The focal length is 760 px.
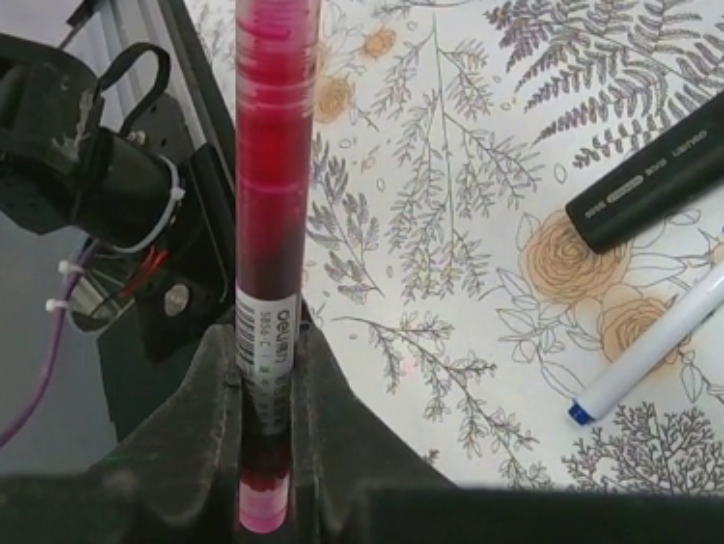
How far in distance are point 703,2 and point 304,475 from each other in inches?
11.24

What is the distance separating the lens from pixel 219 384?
11.0cm

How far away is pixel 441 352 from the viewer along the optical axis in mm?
314

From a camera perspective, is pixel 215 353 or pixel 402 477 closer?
pixel 402 477

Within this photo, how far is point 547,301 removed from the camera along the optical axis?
294mm

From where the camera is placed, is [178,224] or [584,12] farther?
[178,224]

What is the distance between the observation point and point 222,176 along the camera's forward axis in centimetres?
45.2

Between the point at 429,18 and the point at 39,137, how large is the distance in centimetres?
20.5

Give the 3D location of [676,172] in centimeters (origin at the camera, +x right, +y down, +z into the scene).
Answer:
(10.5, -3.4, 26.7)

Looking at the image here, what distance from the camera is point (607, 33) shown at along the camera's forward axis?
32.0 centimetres

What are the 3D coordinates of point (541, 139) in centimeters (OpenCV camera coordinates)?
(7.3, -5.5, 32.1)

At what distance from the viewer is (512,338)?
11.68 inches

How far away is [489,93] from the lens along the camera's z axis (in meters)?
0.35

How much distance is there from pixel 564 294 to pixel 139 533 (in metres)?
0.26

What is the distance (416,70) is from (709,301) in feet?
0.62

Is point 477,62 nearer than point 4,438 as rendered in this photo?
Yes

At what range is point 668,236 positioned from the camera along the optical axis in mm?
275
